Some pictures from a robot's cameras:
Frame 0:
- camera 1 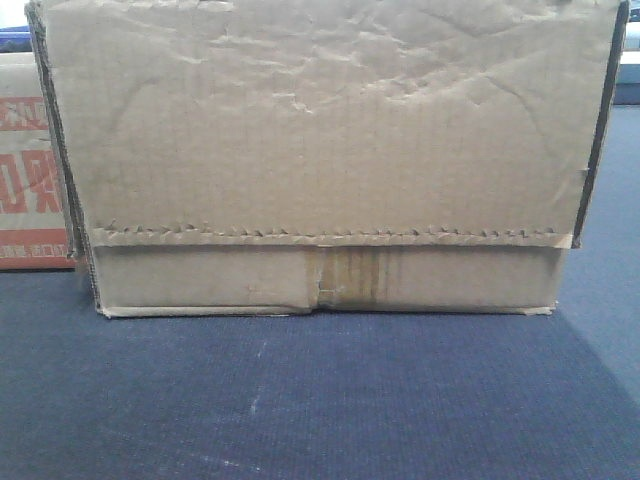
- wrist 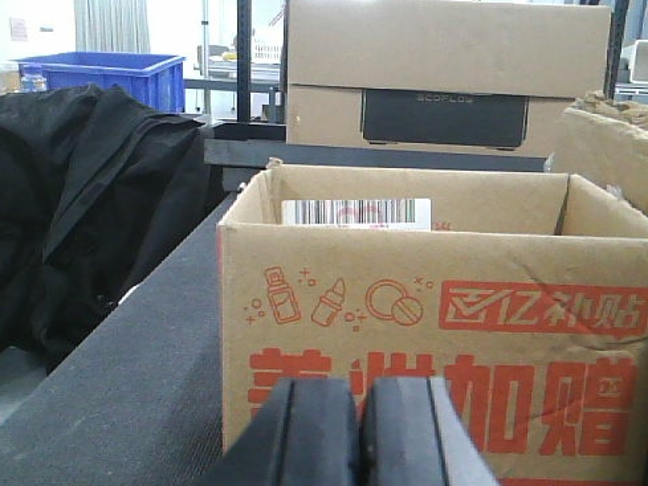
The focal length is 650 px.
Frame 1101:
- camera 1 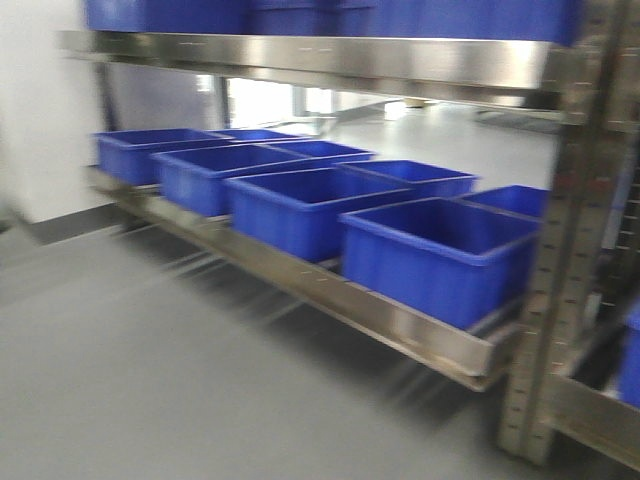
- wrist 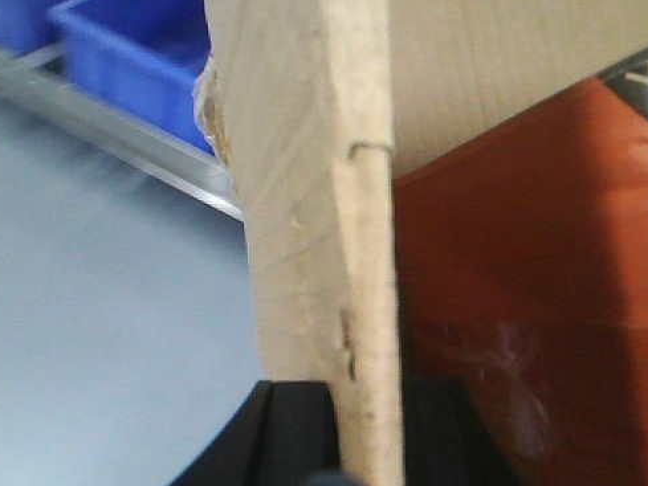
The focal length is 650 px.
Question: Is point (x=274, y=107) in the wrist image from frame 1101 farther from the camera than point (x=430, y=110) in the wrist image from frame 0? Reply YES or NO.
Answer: NO

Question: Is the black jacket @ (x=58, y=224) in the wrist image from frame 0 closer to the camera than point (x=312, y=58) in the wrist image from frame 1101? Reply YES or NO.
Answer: NO

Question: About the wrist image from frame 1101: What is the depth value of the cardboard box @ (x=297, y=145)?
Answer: approximately 3.9 inches

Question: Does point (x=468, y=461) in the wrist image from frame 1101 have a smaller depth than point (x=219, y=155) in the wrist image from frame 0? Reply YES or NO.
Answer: YES

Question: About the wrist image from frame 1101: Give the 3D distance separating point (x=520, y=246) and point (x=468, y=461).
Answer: approximately 2.8 inches

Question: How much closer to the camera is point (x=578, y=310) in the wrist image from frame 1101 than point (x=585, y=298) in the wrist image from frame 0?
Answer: 5.5 inches

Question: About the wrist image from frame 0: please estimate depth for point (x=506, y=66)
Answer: approximately 36.6 inches

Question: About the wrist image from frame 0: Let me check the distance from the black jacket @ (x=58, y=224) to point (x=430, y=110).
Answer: approximately 24.6 inches

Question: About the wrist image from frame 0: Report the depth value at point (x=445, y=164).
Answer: approximately 37.0 inches

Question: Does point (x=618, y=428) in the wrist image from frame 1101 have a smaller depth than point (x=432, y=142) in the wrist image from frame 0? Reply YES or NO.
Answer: YES

